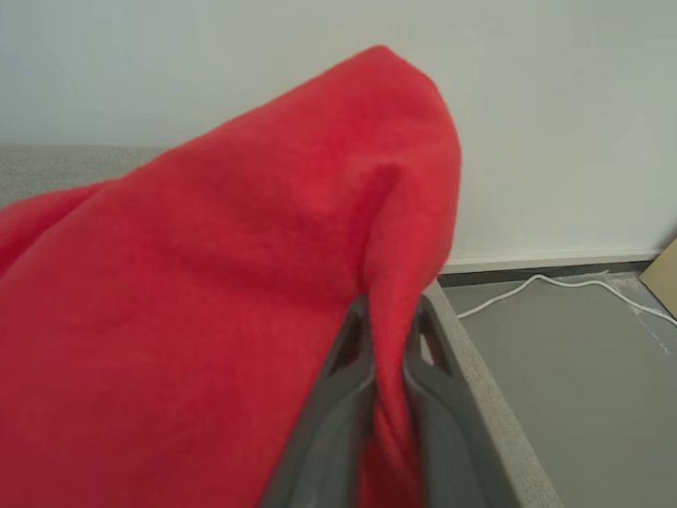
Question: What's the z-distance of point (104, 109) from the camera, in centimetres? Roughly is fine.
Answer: Close to 43 centimeters.

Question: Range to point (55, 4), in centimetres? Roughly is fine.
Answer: Estimated at 38 centimeters.

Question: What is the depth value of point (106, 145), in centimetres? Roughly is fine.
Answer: Depth: 30 centimeters.

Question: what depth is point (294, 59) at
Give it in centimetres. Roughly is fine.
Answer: 44 centimeters or so.

